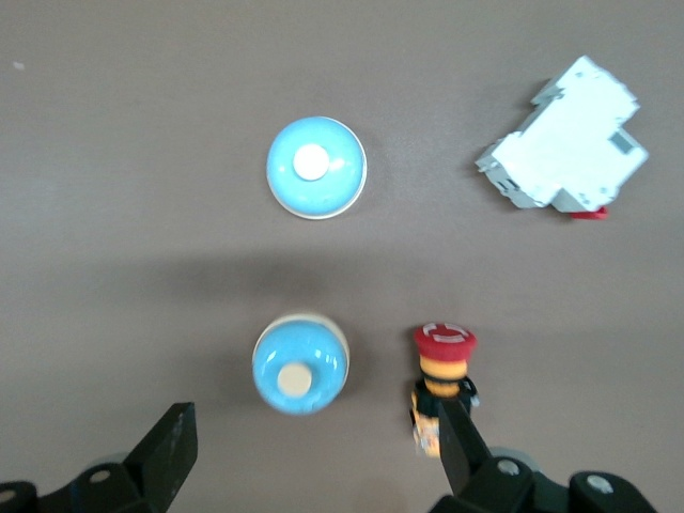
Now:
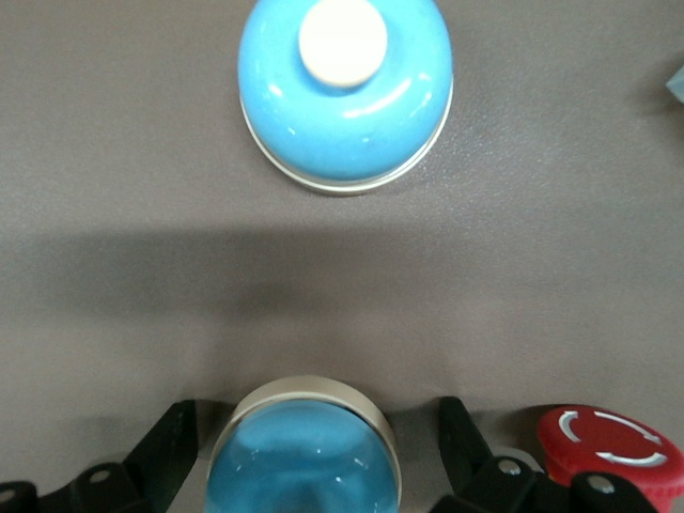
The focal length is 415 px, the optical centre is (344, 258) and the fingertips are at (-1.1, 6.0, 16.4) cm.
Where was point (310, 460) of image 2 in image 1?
[303, 347]
